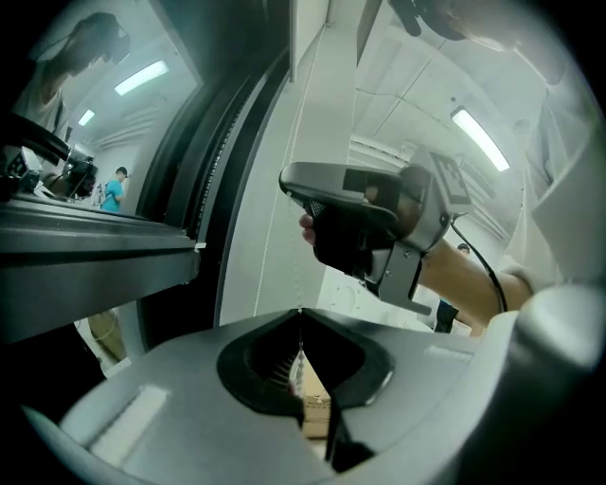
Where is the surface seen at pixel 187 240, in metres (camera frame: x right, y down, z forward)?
(-0.206, 0.000, 0.222)

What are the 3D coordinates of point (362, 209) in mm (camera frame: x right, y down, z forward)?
(47, -23, 103)

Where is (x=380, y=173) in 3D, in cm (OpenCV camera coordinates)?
(6.1, -5.1, 9.6)

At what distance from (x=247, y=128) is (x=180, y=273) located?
1.146 feet

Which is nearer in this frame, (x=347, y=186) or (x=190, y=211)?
(x=347, y=186)

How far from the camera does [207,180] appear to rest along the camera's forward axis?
232 mm

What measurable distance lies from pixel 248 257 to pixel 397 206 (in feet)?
0.958

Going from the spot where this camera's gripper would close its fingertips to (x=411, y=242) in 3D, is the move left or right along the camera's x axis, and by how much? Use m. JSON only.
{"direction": "right", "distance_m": 0.074}

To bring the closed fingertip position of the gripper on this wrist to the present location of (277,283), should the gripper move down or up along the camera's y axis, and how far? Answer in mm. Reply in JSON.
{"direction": "down", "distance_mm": 43}

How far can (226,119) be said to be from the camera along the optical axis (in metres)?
0.230

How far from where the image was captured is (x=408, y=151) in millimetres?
1489

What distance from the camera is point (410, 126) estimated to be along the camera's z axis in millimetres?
1295

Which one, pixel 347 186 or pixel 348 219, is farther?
pixel 348 219

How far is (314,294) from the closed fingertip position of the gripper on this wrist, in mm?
200

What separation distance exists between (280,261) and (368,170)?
0.826 feet

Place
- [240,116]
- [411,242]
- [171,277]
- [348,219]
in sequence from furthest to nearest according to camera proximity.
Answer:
[240,116] > [171,277] > [348,219] > [411,242]

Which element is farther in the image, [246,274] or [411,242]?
[246,274]

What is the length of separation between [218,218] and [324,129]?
13.68 inches

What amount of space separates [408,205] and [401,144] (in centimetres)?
256.8

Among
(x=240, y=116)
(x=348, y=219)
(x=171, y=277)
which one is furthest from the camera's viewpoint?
(x=240, y=116)

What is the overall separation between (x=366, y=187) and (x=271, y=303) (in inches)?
11.78

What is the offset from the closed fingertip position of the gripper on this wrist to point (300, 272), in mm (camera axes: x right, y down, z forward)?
(-8, 16, 194)

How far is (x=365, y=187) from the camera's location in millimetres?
99

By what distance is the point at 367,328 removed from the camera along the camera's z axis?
67 mm

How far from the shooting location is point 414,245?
3.61 inches

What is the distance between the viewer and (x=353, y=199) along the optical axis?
10.2cm

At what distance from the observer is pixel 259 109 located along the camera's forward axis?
0.912ft
